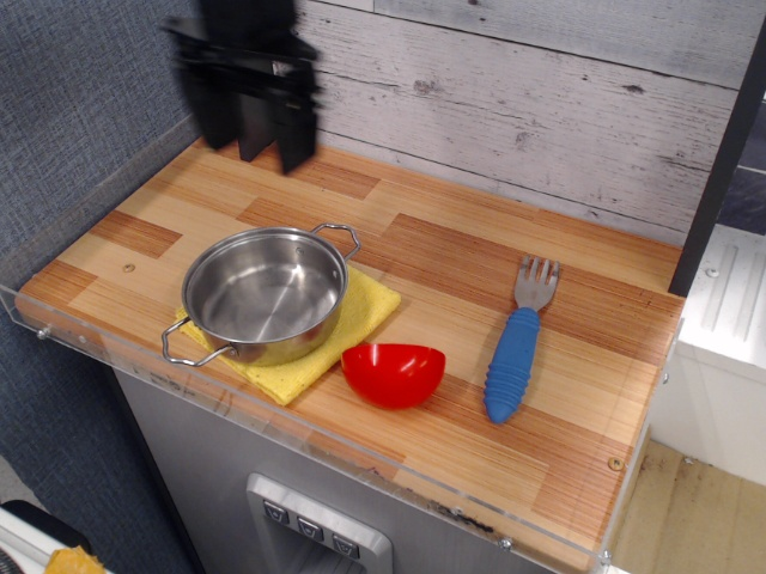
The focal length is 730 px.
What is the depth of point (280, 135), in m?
0.371
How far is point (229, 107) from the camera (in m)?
0.416
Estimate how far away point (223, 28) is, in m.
0.354
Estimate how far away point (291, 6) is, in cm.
37.1
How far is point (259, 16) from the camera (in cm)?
35.6
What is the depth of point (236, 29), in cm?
34.9
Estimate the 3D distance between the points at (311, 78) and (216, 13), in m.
0.055
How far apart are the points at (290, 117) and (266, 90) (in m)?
0.025
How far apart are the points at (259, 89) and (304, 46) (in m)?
0.036
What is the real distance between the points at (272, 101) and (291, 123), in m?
0.014
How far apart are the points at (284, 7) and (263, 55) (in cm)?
3.5
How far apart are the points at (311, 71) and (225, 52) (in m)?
0.046
